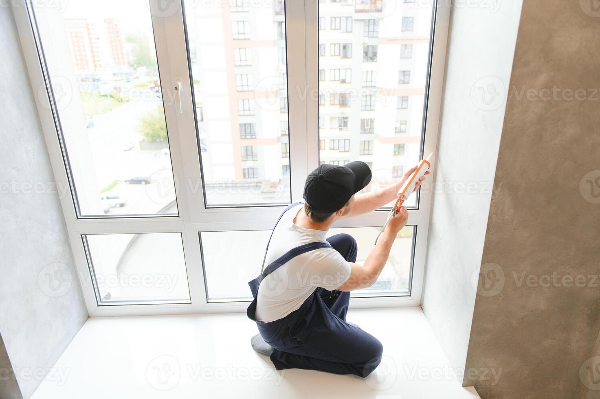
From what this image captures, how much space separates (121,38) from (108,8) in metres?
0.12

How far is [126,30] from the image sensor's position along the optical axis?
4.97ft

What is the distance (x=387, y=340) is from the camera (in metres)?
1.76

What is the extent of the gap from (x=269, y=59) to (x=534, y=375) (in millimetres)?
1722

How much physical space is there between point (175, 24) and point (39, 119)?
730 millimetres

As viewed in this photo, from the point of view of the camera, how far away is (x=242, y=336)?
1806 millimetres

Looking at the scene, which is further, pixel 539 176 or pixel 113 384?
pixel 113 384

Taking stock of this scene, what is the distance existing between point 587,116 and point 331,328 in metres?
1.18

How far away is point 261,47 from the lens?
156 cm

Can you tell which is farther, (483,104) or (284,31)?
(284,31)

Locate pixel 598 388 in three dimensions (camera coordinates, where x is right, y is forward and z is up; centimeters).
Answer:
(120, 148, -76)

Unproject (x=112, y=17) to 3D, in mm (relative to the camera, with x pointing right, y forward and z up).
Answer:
(-766, 1506, 745)

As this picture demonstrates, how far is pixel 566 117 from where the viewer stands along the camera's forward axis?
1173 millimetres

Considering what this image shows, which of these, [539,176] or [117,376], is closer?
[539,176]

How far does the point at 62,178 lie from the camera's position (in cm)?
168

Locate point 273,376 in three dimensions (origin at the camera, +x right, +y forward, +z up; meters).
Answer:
(-0.12, 1.58, -0.76)

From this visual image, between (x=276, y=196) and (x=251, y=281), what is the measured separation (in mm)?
419

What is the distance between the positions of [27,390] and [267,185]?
4.26ft

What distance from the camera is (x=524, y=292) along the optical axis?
54.7 inches

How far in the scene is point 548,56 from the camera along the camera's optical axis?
1.11m

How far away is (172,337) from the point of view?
1813mm
